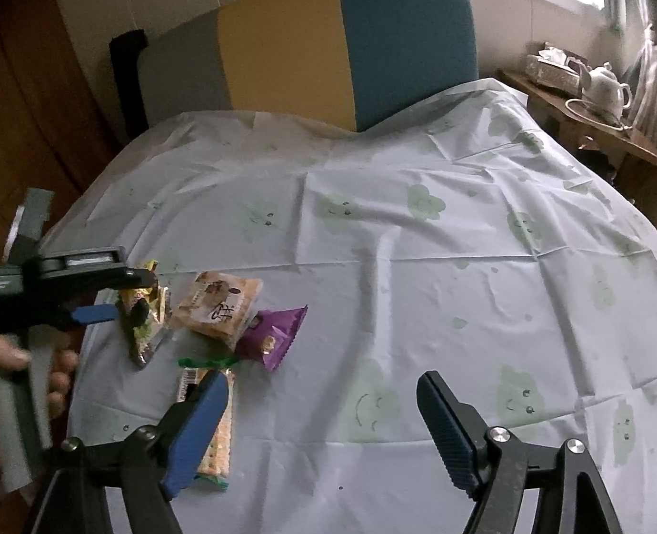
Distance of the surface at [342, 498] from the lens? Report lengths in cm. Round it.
15
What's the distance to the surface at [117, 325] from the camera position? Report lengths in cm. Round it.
27
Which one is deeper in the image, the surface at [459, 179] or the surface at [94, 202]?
surface at [94, 202]
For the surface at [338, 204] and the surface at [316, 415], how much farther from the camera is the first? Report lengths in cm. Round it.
15
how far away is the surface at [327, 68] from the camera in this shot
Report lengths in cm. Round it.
70
